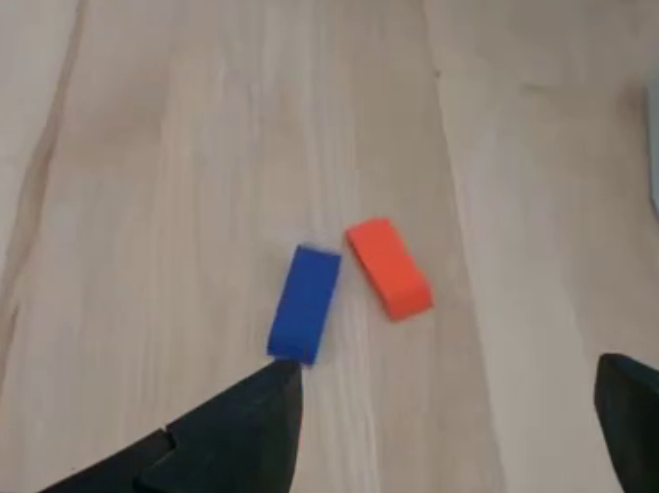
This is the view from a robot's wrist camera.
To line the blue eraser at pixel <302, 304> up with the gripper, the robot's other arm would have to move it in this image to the right.
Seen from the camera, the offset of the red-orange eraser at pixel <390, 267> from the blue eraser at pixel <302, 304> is 3.6 centimetres right, 1.6 centimetres up and 1.2 centimetres forward.
